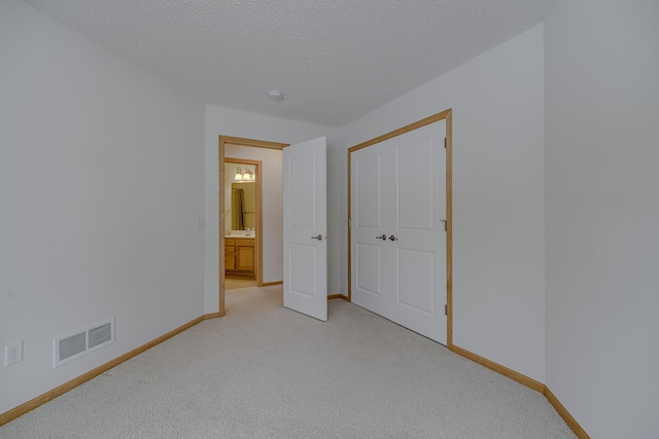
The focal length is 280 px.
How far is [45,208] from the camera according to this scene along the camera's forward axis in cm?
171

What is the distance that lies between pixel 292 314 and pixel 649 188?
9.95ft

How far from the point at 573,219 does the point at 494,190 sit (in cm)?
59

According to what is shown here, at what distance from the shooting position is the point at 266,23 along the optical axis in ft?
5.87

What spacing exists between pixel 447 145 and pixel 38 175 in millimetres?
2830

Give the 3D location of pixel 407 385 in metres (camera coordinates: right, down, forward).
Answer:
(0.51, 1.09, 1.87)

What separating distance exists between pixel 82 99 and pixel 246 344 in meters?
2.21

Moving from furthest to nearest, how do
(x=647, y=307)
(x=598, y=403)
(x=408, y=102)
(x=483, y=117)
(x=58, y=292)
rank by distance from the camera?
(x=408, y=102) → (x=483, y=117) → (x=58, y=292) → (x=598, y=403) → (x=647, y=307)

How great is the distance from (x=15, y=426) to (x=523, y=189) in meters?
3.22

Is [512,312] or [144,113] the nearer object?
[512,312]

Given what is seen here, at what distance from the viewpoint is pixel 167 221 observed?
264cm

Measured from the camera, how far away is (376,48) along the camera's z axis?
81.5 inches

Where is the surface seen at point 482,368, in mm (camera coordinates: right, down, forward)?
(1115, 1089, 2068)

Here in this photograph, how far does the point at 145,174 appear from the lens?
7.94 ft

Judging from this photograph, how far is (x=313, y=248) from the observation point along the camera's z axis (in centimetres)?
324

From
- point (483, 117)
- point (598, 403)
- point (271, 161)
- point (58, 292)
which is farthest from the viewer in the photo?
point (271, 161)

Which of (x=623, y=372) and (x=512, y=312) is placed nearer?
(x=623, y=372)

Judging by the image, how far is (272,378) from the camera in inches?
76.2

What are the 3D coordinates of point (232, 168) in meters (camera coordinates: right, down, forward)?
(-2.05, -1.08, 5.96)

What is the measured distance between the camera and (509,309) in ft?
6.42

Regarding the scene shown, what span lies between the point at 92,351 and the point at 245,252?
331cm

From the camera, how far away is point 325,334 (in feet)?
8.86

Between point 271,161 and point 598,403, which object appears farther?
point 271,161
